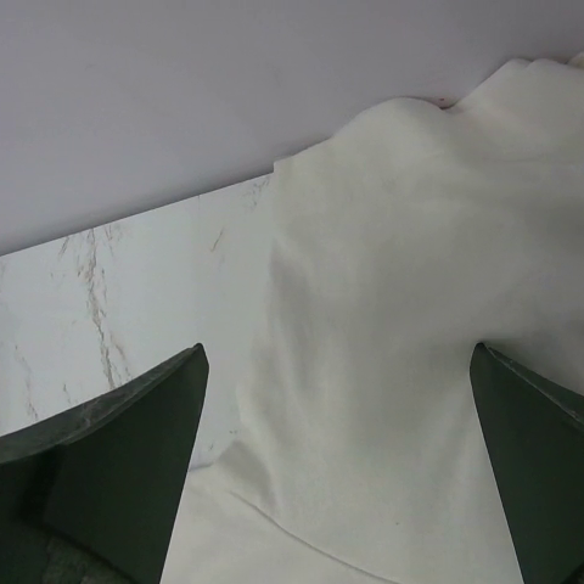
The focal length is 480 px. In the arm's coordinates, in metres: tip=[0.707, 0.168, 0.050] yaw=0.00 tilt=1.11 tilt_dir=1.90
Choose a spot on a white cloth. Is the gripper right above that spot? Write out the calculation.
White cloth: pixel (548, 219)
Where the gripper would land: (385, 359)
Gap right in the picture ≈ 0.059 m
Gap up in the picture ≈ 0.042 m
Picture right, in the arm's axes = (cos(yaw), sin(yaw)) = (cos(0.00), sin(0.00)) = (1.000, 0.000)
Picture up, in the arm's axes = (-sin(yaw), cos(yaw)) = (0.000, 1.000)
Move = gap right × picture right + gap up × picture up = 0.059 × (1.000, 0.000) + 0.042 × (0.000, 1.000) = (0.059, 0.042) m
Target = tip + move = (0.707, 0.168) + (0.059, 0.042) = (0.766, 0.210) m
Distance to move = √(0.059² + 0.042²) = 0.072 m
Lined up (within 0.02 m)? 0.072 ≥ 0.02, so no
